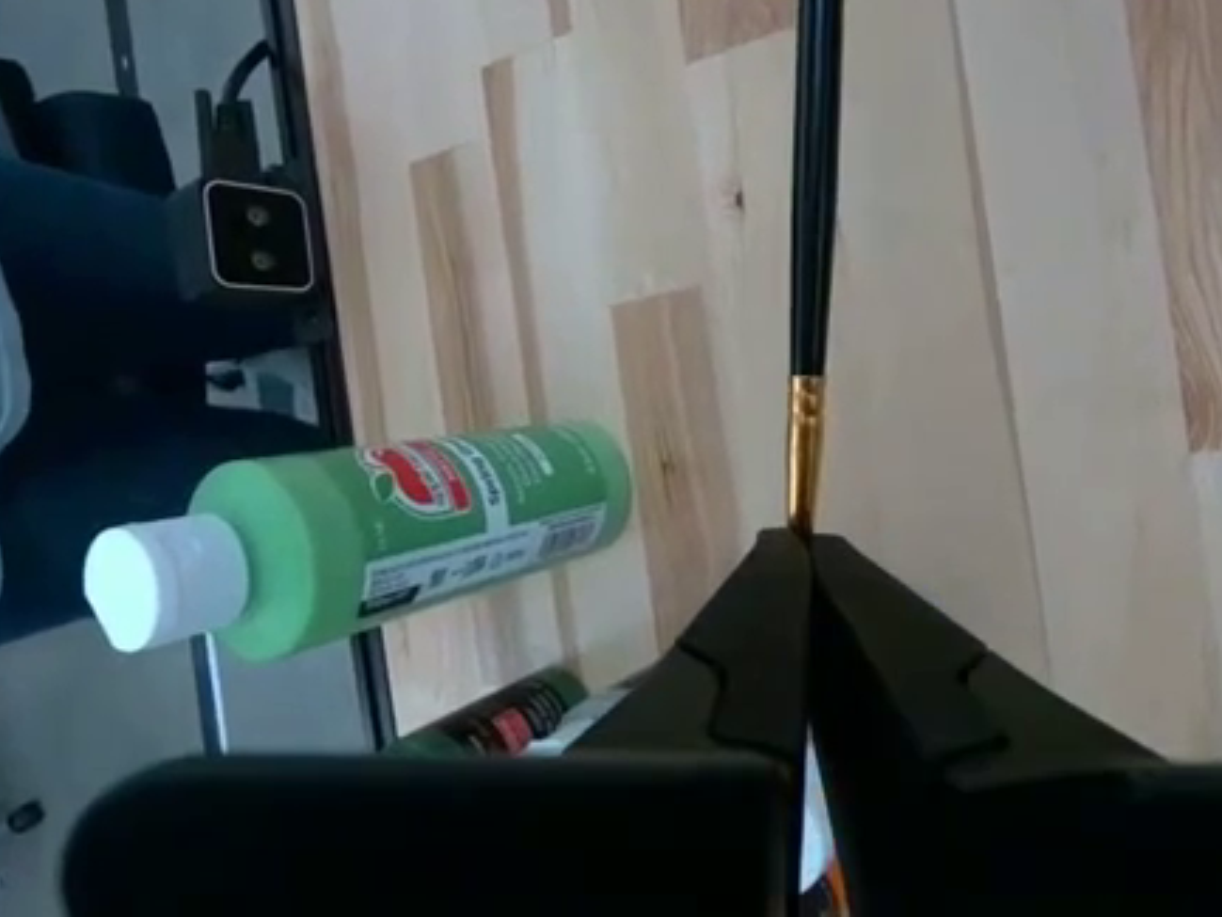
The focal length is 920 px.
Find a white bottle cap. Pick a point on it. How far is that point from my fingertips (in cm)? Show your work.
Where the fingertips would meet: pixel (810, 571), depth ≈ 10.9 cm
White bottle cap: pixel (165, 565), depth ≈ 19.4 cm
Forward = object depth - fingertip depth = 19.4 - 10.9 = 8.5 cm
Right of the fingertips ≈ -12.9 cm
Down from the fingertips ≈ 1.4 cm
Total distance = √(forward² + right² + down²) = √(8.5² + (-12.9)² + 1.4²) = 15.5 cm
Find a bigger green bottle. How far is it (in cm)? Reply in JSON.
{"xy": [320, 540], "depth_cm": 21.5}
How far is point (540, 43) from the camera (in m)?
0.336
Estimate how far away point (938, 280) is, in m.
0.273
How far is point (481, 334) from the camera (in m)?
0.357
